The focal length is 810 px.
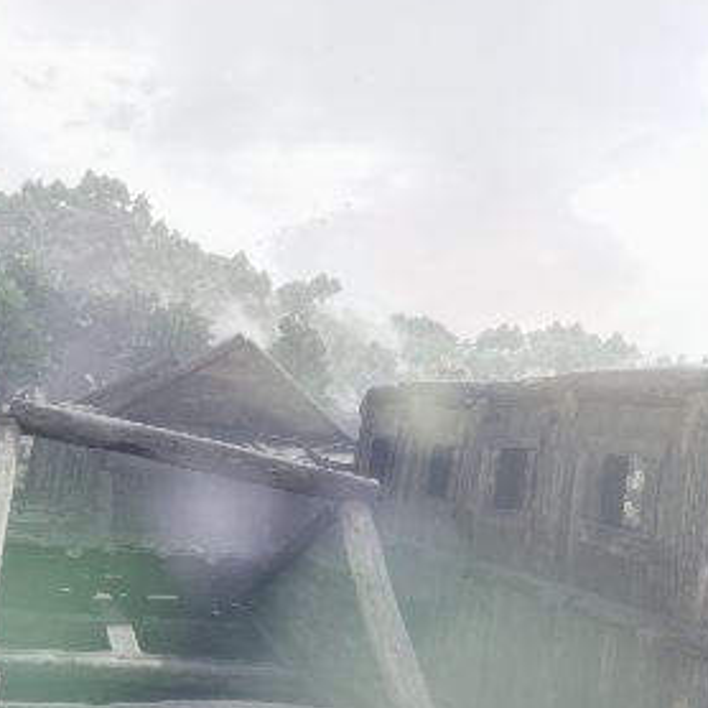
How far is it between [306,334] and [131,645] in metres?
35.0

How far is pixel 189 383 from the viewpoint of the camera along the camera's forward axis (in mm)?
25119

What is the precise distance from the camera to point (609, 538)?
10051mm

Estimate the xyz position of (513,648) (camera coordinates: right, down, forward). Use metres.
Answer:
(2.29, 4.30, 11.35)

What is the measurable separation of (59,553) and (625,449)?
8.76 metres

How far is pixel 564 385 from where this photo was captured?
11.5 m

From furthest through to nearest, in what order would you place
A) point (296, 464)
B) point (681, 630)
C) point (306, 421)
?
1. point (306, 421)
2. point (296, 464)
3. point (681, 630)

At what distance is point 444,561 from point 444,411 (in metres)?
2.74

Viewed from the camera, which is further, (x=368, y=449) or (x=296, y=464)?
(x=368, y=449)

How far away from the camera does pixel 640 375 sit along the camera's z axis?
33.7ft

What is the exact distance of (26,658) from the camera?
32.1 ft

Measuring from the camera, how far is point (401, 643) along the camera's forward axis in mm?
9116

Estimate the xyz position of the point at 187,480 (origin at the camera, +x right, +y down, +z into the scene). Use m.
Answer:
(-4.69, 3.68, 22.48)

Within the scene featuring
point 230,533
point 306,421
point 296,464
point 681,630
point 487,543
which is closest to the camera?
point 681,630

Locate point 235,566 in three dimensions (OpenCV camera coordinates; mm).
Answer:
(-2075, 3793, 13821)

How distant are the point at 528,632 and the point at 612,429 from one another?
3123mm

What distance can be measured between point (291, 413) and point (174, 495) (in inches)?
185

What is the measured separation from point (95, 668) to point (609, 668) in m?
6.47

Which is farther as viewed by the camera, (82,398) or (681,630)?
(82,398)

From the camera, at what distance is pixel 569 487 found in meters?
11.1

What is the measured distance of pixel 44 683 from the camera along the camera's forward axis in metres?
9.73

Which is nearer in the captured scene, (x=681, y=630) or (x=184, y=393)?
(x=681, y=630)

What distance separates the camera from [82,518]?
891 inches
